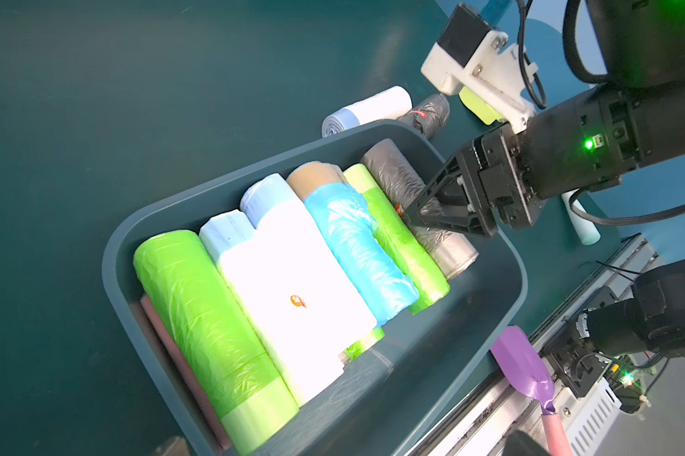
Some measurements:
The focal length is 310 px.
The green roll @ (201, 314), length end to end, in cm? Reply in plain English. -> Taking its longest dimension, the green roll @ (201, 314) measures about 14.3 cm.
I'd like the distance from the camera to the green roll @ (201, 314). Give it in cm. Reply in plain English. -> In this image, the depth of the green roll @ (201, 314) is roughly 19.9 cm.
